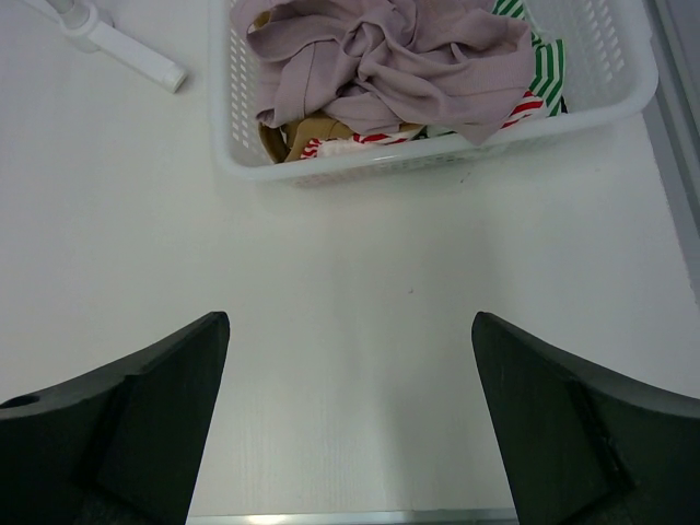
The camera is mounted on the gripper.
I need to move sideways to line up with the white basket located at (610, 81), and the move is 8.2 inches to the right.
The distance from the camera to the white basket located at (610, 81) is 13.4 inches.
